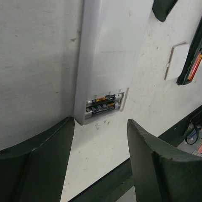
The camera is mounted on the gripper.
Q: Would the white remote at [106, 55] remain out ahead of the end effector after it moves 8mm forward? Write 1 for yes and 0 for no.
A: 1
